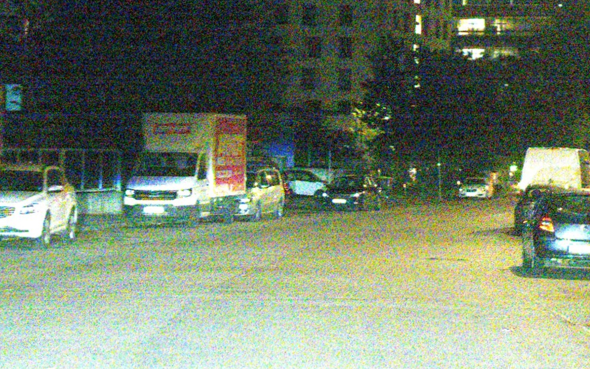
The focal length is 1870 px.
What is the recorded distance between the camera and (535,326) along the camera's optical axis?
67.3 feet

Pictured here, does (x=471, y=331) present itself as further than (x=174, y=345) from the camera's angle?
Yes

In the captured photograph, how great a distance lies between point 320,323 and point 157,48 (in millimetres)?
42795

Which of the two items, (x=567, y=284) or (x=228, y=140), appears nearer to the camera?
(x=567, y=284)

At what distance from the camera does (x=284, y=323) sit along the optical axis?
19502 mm

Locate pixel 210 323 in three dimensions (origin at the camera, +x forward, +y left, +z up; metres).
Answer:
(19.19, 0.87, -1.42)

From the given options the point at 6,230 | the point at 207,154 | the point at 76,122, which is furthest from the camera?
the point at 76,122

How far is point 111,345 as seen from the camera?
1679 centimetres

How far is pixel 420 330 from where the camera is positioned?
19422mm

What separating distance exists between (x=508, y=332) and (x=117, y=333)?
423 cm

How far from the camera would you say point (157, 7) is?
64.2 m

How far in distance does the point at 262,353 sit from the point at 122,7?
44277 mm

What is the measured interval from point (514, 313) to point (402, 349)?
17.8ft

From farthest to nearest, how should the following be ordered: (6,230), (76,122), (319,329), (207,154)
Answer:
(76,122), (207,154), (6,230), (319,329)

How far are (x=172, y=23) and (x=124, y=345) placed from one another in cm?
4639

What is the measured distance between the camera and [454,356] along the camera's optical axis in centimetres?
1671

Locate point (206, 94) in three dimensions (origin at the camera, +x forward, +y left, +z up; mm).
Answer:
(59915, 2834, 2873)

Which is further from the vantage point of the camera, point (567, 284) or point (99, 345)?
point (567, 284)

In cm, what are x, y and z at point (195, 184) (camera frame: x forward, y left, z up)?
(5114, 272, 0)

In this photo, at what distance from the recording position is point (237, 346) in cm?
1692

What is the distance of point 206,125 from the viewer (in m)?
52.8

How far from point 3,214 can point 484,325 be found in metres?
17.4

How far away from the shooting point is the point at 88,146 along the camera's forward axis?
58669 mm
